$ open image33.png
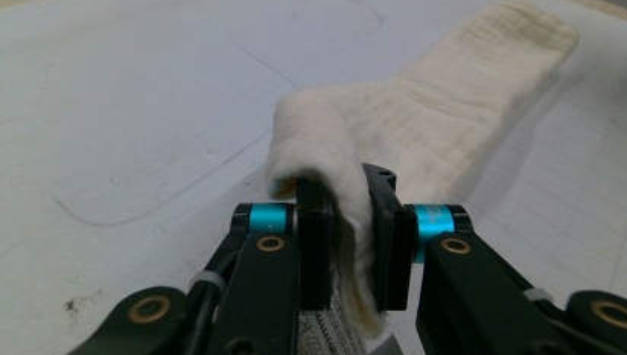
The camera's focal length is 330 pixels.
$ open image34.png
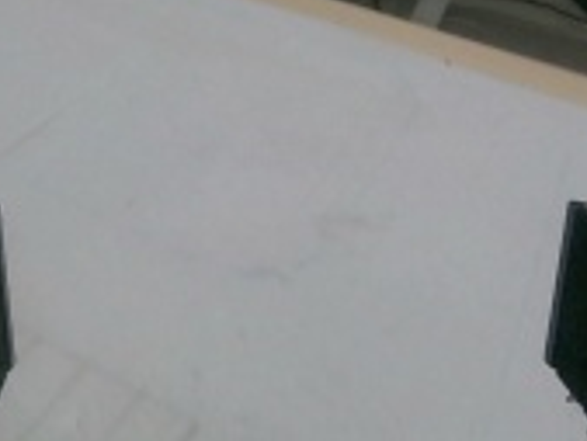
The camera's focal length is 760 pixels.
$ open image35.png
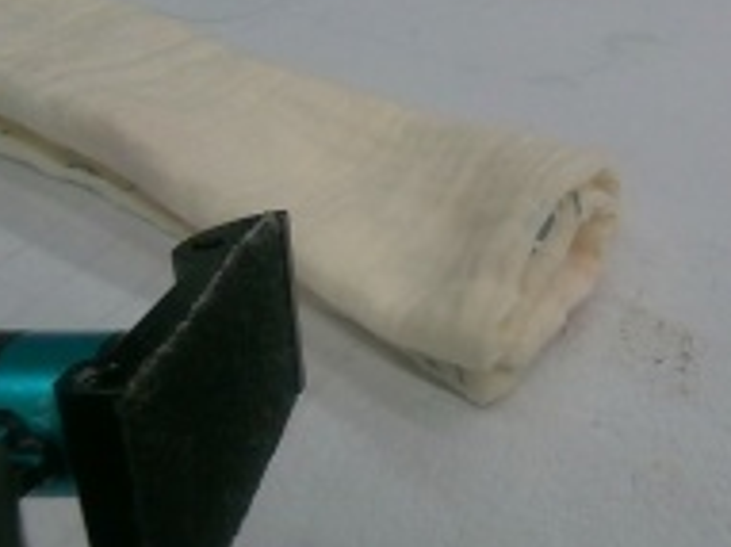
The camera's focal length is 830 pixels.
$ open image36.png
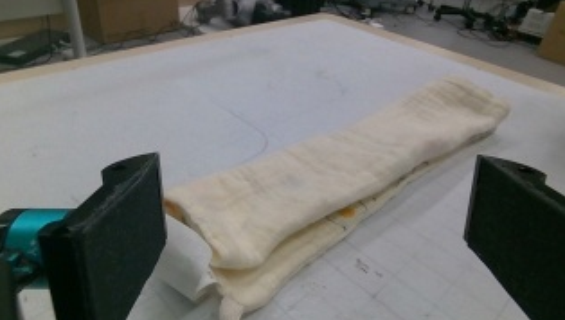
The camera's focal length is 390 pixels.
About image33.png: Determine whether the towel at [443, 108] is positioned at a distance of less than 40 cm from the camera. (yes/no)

yes

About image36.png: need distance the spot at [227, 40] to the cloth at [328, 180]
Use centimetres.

32.2

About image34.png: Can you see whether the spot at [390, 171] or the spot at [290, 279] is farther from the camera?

spot at [390, 171]

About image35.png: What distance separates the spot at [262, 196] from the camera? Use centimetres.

21.5

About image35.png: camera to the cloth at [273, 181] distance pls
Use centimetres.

22.1

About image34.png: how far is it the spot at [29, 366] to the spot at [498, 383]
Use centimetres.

14.7

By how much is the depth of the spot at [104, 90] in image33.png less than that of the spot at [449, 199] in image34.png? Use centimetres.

12.1

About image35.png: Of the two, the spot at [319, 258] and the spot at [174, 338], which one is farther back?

spot at [319, 258]

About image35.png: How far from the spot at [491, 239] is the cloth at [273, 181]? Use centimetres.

6.5

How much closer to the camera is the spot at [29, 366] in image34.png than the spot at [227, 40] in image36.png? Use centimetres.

27.2

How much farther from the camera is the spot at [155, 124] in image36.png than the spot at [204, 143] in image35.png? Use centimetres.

8.1

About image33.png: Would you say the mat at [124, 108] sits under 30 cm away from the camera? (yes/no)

yes

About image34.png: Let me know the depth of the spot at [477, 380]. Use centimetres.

24.8

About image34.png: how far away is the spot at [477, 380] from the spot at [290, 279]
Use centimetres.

7.0

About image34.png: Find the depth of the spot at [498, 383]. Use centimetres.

24.9

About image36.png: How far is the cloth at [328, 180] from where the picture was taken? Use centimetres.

23.7

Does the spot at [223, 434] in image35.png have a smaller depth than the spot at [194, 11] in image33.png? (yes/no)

yes

